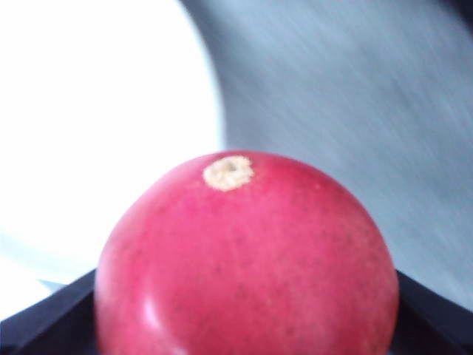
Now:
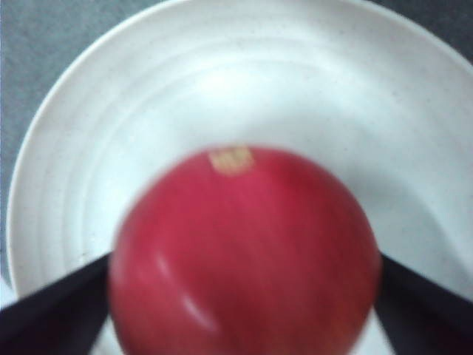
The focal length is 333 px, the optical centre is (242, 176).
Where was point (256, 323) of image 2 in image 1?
out of view
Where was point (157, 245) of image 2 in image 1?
moved
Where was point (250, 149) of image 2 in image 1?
moved
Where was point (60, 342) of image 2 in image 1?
on the gripper
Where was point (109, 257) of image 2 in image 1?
on the gripper
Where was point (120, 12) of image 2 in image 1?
out of view
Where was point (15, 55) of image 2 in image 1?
out of view
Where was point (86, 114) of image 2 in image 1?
out of view
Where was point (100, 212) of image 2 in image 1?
out of view
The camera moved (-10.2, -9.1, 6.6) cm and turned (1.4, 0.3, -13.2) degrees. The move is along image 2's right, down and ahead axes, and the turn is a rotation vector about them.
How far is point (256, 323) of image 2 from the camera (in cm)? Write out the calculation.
Match in image 1: out of view, so can't triangulate
Depth ≈ 7.0 cm
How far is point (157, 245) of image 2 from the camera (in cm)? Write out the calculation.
Match in image 1: it moved, so can't triangulate
Depth ≈ 7.5 cm
